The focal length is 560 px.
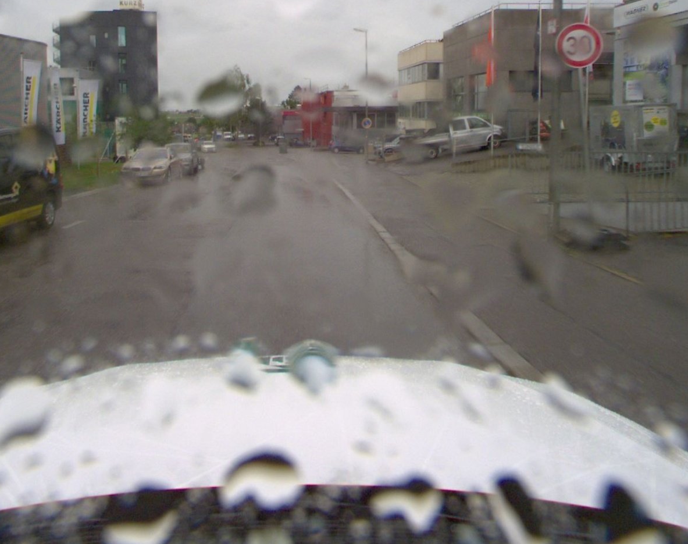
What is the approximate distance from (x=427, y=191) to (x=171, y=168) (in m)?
10.4

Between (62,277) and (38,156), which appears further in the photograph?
(38,156)

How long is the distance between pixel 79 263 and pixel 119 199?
8.73 m

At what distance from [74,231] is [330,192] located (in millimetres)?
8731

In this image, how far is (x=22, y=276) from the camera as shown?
625cm

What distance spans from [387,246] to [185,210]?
588 centimetres

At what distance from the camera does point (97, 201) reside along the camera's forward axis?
14.3 meters

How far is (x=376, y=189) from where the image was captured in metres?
16.4

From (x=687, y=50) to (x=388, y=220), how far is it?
49.1 ft

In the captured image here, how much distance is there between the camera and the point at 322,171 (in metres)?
27.0

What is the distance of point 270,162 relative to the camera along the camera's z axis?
37.9m

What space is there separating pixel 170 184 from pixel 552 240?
1555 cm

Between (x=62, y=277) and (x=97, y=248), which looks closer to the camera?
(x=62, y=277)

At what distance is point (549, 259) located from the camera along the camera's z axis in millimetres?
7350

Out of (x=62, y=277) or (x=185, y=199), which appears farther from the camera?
(x=185, y=199)

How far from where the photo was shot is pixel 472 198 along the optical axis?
540 inches

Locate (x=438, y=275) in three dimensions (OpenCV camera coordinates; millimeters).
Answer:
(998, 0, 6560)

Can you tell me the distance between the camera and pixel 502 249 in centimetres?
804

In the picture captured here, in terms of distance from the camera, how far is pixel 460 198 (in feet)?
44.9

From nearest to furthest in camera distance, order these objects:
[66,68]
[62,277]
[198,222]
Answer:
[62,277]
[198,222]
[66,68]

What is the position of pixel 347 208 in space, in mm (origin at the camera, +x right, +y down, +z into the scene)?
(21, -1418, 12841)

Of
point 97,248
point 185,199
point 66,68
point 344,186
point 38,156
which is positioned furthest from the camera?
point 66,68

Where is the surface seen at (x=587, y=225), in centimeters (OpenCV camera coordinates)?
(450, -95, 1133)
